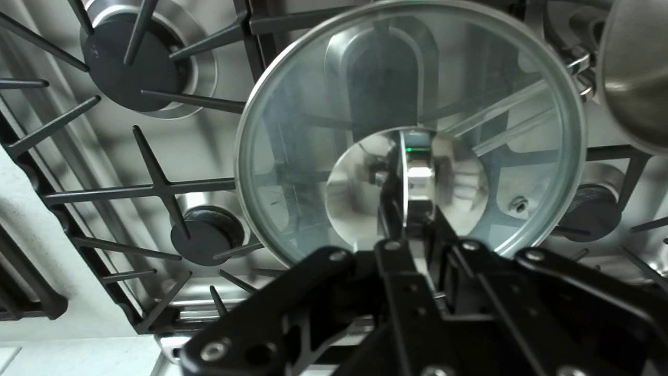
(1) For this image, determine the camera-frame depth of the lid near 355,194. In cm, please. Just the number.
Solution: 18.3
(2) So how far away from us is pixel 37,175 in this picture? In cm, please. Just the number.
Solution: 41.3
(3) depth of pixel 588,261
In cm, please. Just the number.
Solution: 51.0
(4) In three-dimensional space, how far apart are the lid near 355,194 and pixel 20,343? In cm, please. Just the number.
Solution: 72.1
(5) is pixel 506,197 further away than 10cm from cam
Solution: yep
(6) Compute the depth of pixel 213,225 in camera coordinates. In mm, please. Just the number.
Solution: 485
